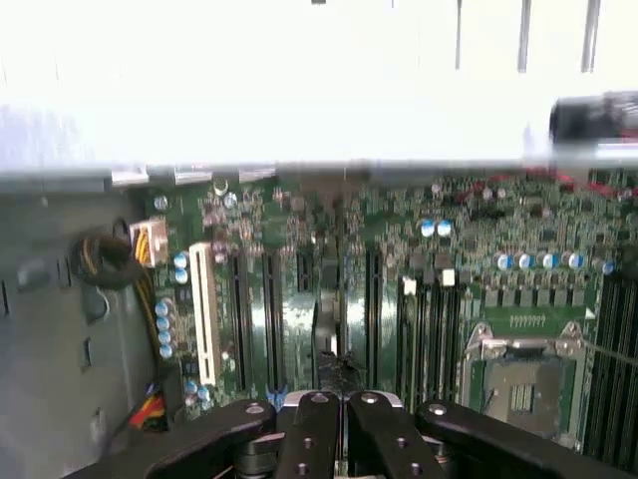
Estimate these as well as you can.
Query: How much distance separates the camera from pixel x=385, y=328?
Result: 24.2 cm
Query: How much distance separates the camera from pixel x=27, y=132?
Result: 7.9 cm
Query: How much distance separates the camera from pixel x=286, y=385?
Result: 25.1 cm
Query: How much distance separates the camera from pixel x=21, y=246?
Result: 14.9 cm
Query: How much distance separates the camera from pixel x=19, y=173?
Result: 8.1 cm
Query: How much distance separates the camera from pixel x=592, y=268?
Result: 23.4 cm
